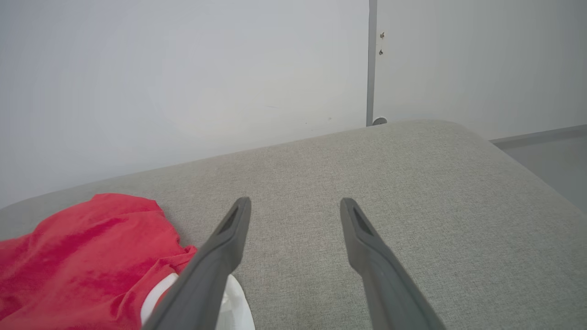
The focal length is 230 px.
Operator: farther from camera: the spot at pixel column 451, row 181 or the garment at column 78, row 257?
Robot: The spot at pixel column 451, row 181
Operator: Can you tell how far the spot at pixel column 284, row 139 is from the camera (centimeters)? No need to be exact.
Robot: 63 centimeters
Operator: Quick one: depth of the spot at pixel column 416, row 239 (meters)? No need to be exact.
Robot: 0.24 meters
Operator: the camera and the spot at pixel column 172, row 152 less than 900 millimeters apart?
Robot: Yes
